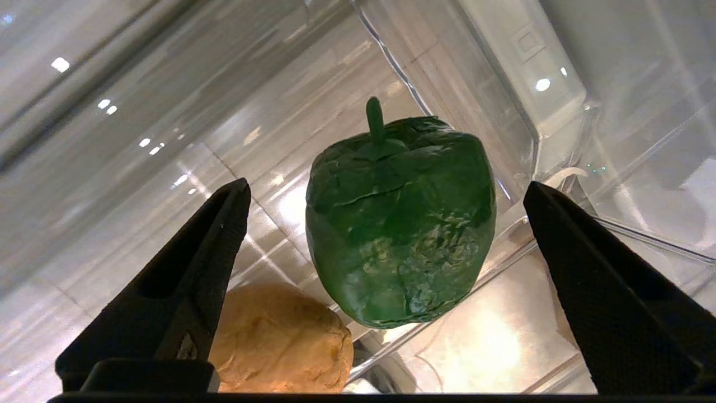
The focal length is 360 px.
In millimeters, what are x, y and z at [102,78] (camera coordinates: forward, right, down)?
(207, -150, -72)

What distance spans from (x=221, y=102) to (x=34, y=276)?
0.548 feet

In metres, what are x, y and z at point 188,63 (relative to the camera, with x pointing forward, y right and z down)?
(0.211, -0.101, -0.082)

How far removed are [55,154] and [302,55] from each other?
0.160m

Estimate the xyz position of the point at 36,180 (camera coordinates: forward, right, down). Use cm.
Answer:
(21.7, -19.7, -1.3)

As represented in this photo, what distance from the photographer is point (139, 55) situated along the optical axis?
8.16 inches

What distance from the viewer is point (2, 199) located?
217 mm

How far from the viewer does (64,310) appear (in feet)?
0.789

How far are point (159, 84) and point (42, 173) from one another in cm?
9.0

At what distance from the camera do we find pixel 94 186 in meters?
0.222

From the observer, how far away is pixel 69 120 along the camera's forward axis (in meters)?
0.211

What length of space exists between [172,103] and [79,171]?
0.071m

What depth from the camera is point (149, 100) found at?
0.700ft

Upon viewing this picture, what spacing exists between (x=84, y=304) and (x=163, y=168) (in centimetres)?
11.1

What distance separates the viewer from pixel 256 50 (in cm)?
21.5

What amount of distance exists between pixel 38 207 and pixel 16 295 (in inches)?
2.50

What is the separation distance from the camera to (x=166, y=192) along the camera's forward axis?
0.752 feet

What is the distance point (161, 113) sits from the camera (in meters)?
0.216
